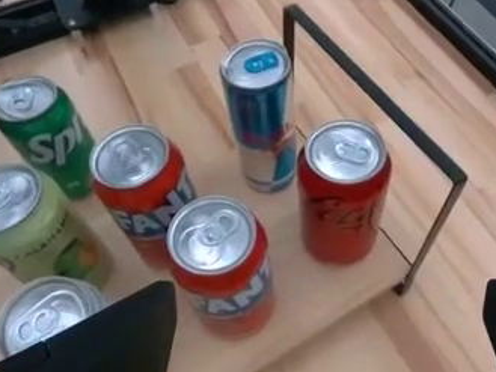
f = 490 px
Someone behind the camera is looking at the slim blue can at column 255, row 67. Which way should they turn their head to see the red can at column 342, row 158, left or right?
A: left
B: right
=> B
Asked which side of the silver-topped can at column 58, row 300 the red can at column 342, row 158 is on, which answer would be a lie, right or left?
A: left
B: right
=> A
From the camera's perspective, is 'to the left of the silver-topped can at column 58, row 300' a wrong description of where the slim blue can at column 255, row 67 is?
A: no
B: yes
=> B
